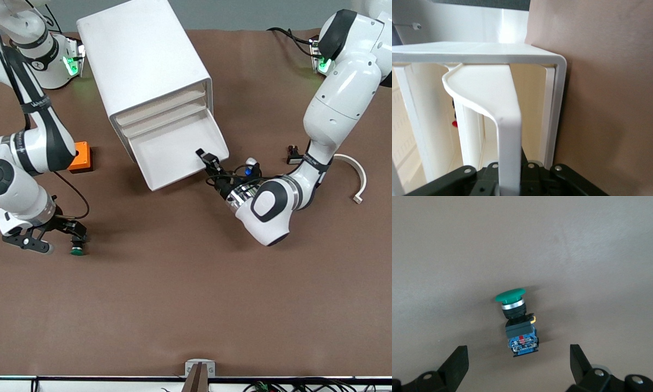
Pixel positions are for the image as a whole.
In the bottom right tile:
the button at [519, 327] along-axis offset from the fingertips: 0.042 meters
